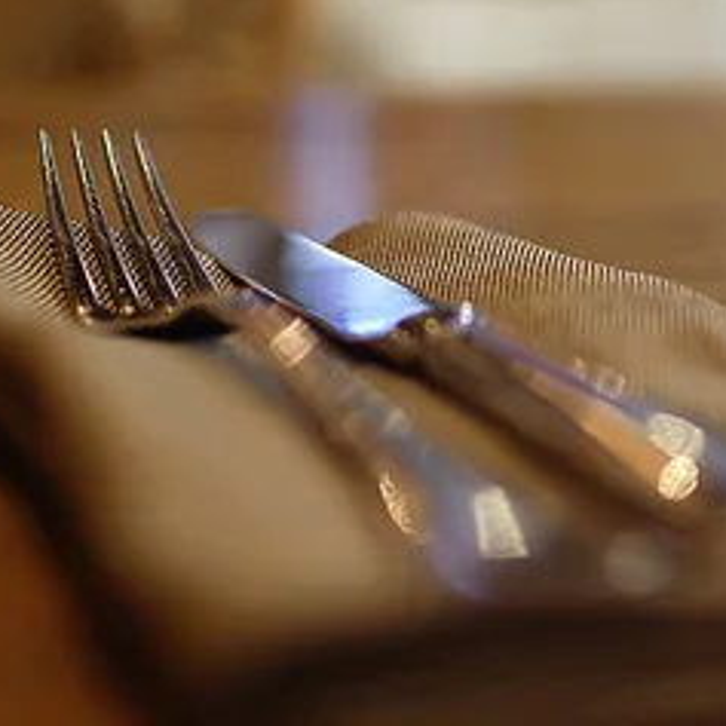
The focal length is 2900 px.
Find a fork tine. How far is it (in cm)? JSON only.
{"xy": [65, 234], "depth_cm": 66.2}
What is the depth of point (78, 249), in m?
0.660
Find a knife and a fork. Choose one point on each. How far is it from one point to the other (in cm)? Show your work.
Knife: pixel (549, 396), depth ≈ 56.3 cm
Fork: pixel (335, 399), depth ≈ 55.8 cm
Difference across the image ≈ 4.1 cm
Depth difference = 56.3 - 55.8 = 0.5 cm
Straight-line distance = √(difference across the image² + depth difference²) = √(4.1² + 0.5²) = 4.1 cm
